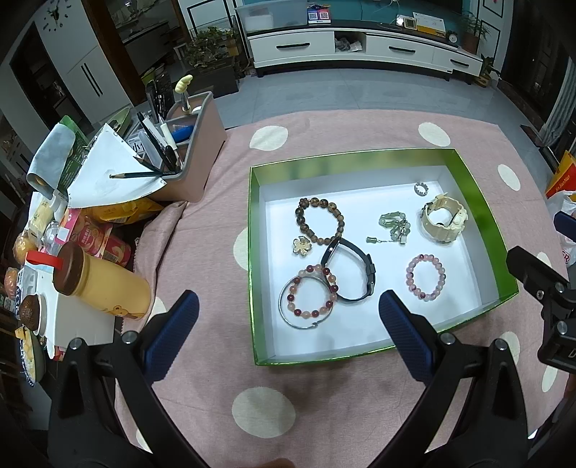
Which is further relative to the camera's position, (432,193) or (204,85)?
(204,85)

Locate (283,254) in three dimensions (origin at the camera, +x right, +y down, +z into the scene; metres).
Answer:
(-0.005, 0.031, 0.265)

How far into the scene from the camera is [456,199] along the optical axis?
0.24 meters

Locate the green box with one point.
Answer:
[479, 202]

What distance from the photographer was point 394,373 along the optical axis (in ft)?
0.60

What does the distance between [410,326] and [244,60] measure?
1.92m

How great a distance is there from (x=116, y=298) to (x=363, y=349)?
282 millimetres

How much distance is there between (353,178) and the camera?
27.1cm

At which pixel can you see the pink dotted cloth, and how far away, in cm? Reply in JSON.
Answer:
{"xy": [216, 288], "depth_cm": 25.7}

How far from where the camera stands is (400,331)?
0.08m

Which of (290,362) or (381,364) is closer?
(290,362)

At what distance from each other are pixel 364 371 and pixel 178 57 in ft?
12.66

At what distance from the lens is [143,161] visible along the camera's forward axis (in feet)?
0.79

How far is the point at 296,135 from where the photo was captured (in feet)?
1.19

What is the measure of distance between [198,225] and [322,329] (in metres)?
0.22

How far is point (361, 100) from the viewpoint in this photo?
3.671 ft

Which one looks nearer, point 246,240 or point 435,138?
point 246,240

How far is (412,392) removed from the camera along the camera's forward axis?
0.17m

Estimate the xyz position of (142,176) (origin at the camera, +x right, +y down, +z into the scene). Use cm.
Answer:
(-19.4, -6.9, 24.4)
